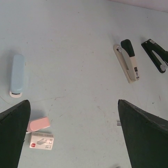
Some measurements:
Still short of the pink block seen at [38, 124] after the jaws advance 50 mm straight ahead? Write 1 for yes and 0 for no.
1
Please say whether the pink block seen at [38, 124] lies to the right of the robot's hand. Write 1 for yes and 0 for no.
0
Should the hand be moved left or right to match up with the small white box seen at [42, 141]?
left
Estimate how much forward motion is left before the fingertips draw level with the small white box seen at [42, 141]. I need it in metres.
about 0.042 m
